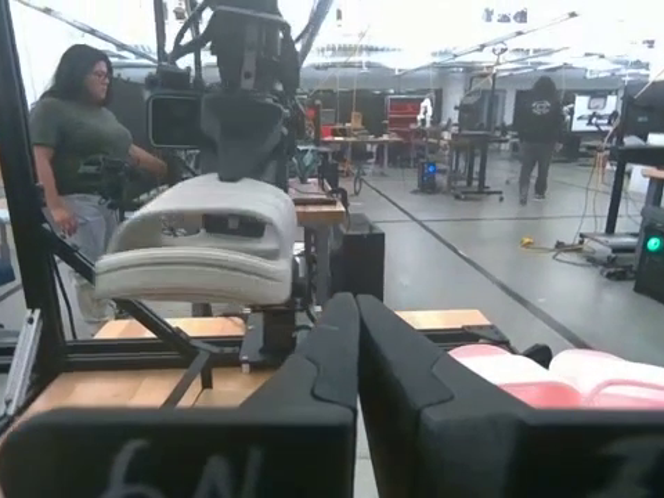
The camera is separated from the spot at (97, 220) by 1.88 m.
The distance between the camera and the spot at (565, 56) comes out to 4.75 m.
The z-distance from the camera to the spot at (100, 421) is 0.03 m.
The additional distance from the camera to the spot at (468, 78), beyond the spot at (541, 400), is 4.61 m.
